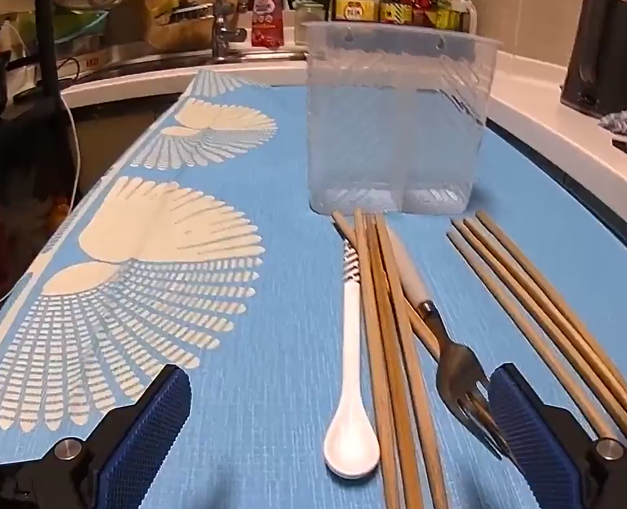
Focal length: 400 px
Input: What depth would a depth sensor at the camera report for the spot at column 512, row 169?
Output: roughly 49.4 cm
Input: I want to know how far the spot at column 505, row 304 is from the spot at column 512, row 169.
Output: roughly 31.8 cm
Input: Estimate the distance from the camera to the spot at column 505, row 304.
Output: roughly 25.6 cm
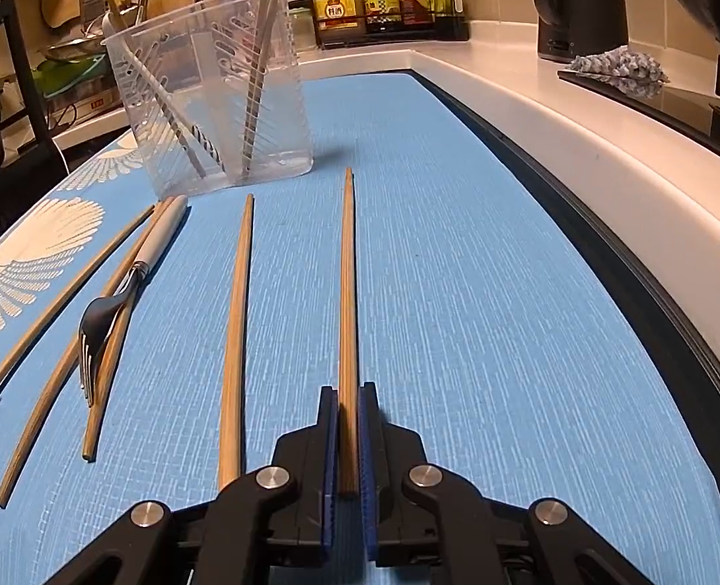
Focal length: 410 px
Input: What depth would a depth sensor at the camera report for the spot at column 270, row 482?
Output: roughly 7.1 cm
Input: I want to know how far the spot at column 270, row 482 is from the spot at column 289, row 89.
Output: roughly 28.1 cm
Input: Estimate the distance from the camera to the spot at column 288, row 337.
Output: roughly 16.1 cm
